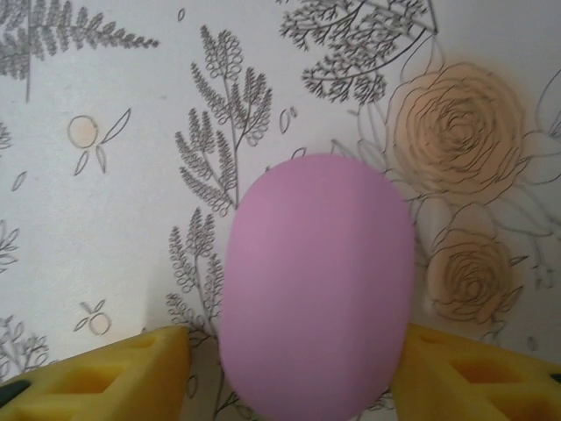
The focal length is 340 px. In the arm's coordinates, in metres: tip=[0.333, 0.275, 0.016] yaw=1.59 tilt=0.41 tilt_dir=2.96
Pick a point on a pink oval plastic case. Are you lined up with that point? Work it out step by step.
Pink oval plastic case: pixel (316, 289)
Spot straight below the gripper: (287, 340)
Offset right in the image: about 0.003 m
Offset up in the image: about 0.021 m
Image right, in the arm's axes = (cos(yaw), sin(yaw)) = (cos(1.59), sin(1.59)) = (-0.019, 1.000)
Image up, in the arm's axes = (-sin(yaw), cos(yaw)) = (-1.000, -0.019)
Move = offset right * image right + offset up * image up = 0.003 * (-0.019, 1.000) + 0.021 * (-1.000, -0.019) = (-0.021, 0.003) m
Target = tip + move = (0.333, 0.275) + (-0.021, 0.003) = (0.312, 0.278) m
Distance to move = sqrt((-0.021)^2 + 0.003^2) = 0.021 m
Lined up (within 0.02 m)? 0.021 >= 0.02, so no
